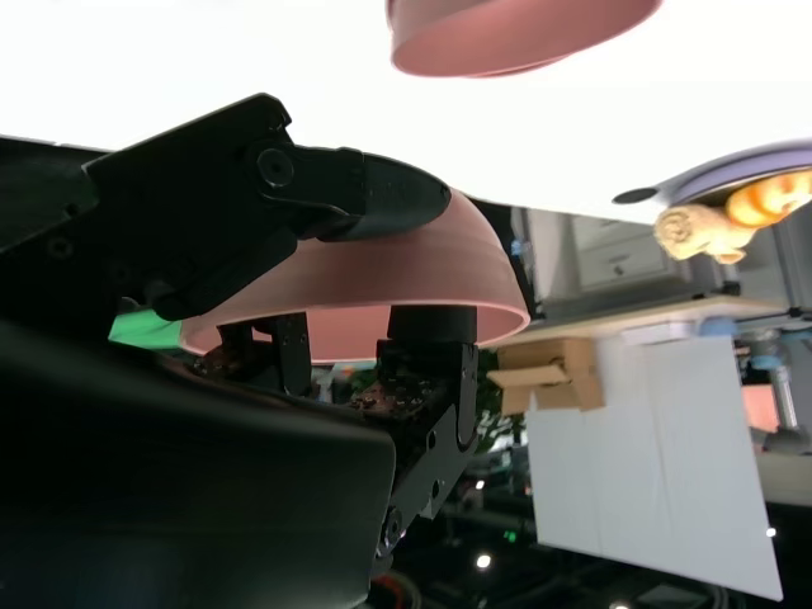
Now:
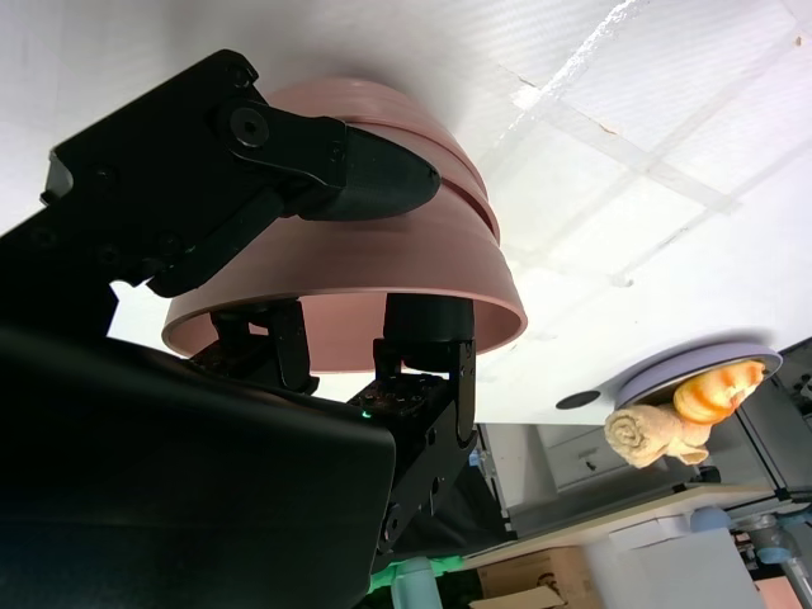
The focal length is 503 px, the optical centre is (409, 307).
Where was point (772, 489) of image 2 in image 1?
[785, 307]
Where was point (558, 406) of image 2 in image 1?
[614, 201]
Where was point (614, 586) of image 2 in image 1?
[615, 374]
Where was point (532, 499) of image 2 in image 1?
[558, 294]
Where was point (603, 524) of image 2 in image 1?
[619, 321]
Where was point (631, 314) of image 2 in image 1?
[714, 109]
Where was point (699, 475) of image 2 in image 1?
[721, 287]
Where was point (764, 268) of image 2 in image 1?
out of view
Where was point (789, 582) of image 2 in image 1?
[772, 389]
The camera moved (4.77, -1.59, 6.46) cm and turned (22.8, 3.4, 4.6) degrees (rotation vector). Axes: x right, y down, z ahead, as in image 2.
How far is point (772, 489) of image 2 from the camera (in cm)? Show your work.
Same point in image 1: (785, 307)
Lens distortion: small
With the camera's turn undone = (785, 307) rotated by (-22.8, -3.4, -4.6) degrees = (771, 482)
Disparity in y = 482 - 489 = -7 px, too small to triangulate
Depth by eye ≈ 167.7 cm
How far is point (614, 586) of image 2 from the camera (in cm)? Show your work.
Same point in image 1: (615, 374)
Lens distortion: small
With the camera's turn undone = (615, 374) rotated by (-22.8, -3.4, -4.6) degrees = (620, 578)
Disparity in y = 578 - 586 = -8 px, too small to triangulate
Depth by eye ≈ 197.6 cm
